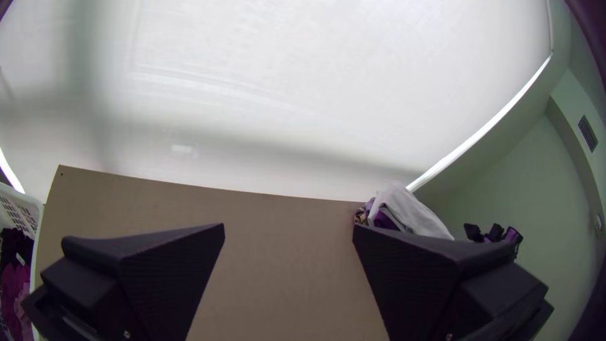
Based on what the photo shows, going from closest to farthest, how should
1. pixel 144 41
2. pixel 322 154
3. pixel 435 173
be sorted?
1. pixel 144 41
2. pixel 322 154
3. pixel 435 173

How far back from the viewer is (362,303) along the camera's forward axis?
0.53 meters

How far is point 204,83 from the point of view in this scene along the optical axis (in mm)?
373

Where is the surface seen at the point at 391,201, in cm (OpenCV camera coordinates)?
(31.0, 8.1, 59.9)

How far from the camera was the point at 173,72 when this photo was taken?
0.33 m

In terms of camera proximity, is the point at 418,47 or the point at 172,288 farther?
the point at 418,47

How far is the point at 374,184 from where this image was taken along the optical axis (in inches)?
36.15

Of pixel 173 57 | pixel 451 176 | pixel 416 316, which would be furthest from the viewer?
pixel 451 176

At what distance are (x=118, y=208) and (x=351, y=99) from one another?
595 millimetres

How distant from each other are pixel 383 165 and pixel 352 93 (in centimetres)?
42.9

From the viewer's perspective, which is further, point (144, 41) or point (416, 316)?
point (144, 41)

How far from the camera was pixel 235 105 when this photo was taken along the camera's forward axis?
0.44m

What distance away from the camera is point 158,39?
267 millimetres

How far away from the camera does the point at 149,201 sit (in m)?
0.42

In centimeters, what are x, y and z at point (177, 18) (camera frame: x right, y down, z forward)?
(-17.6, -25.0, 24.9)

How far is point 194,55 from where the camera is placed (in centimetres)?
31.8

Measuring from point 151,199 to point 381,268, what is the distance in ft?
1.62

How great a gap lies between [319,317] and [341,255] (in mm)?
203

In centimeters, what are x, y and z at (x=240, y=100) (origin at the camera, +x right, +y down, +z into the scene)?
(-10.0, -15.5, 43.1)

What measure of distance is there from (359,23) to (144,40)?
0.39 meters

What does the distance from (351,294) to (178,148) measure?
0.61 metres

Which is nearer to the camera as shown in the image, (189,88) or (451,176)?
(189,88)

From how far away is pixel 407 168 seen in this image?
0.88m
